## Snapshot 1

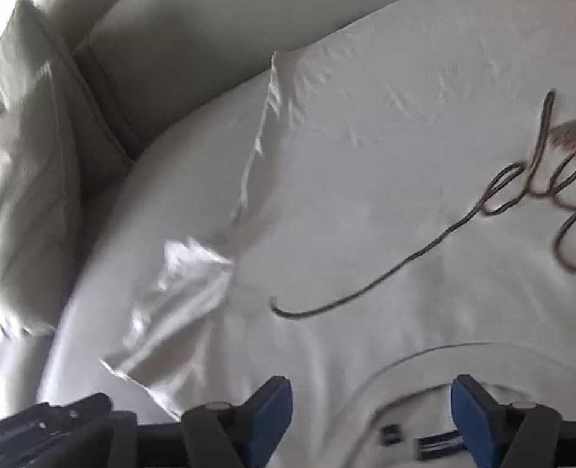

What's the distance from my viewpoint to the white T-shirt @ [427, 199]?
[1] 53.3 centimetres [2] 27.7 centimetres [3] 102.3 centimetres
2
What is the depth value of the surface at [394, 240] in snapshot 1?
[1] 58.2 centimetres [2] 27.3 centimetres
2
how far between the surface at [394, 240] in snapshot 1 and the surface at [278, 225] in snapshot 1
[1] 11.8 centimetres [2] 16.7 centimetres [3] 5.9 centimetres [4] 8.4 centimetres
1
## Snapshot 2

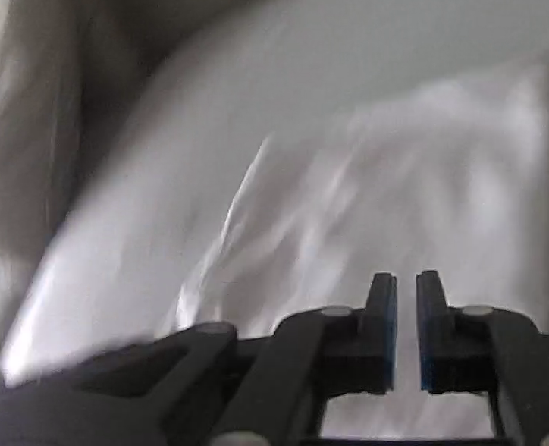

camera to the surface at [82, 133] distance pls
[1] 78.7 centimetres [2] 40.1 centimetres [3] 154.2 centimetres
1
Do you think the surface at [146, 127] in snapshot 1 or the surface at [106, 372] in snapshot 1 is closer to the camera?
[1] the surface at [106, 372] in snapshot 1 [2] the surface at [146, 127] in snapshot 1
1
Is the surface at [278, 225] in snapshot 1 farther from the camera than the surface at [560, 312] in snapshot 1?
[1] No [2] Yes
2
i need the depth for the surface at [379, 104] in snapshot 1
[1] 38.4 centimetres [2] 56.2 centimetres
1
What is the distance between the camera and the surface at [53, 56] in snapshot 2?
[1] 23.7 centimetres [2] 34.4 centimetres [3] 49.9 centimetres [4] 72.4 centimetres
4
